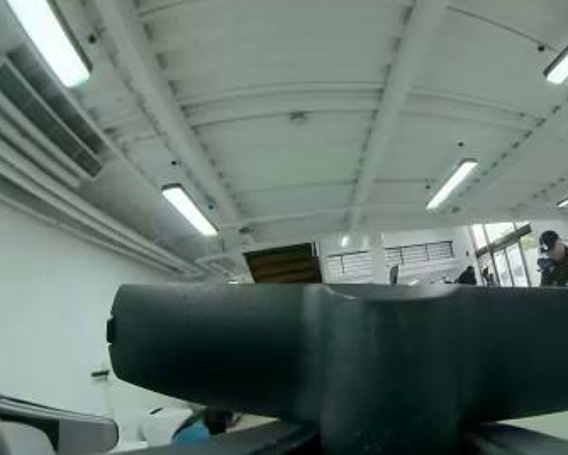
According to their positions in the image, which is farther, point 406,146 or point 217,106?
point 406,146

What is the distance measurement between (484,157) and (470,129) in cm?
71.1

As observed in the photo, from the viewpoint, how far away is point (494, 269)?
3.732 metres

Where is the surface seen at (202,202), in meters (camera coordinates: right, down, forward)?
(-1.000, -0.310, 3.393)

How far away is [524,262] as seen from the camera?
335.2cm

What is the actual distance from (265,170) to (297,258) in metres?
2.431

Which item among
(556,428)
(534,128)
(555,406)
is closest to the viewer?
(555,406)

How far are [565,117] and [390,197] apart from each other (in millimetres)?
2540

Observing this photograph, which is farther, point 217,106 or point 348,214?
point 348,214

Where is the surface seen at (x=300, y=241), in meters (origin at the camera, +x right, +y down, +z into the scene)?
(0.270, 0.232, 4.338)

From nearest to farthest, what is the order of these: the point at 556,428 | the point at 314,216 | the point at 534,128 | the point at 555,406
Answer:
the point at 555,406
the point at 556,428
the point at 534,128
the point at 314,216

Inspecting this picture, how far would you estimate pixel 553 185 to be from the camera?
2.977m

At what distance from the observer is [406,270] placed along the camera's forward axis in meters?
4.325

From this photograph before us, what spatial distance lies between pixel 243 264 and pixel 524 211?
18.305 ft

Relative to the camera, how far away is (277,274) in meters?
5.115

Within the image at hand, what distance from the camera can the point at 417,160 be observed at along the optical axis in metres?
2.810

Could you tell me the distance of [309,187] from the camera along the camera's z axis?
3351 mm

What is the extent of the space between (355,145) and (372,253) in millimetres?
2135

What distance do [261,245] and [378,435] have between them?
439.9 cm

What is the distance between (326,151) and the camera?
8.957 ft

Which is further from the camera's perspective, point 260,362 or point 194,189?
point 194,189

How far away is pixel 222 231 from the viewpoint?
12.844 feet

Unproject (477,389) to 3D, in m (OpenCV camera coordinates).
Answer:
(0.058, 0.052, 0.054)
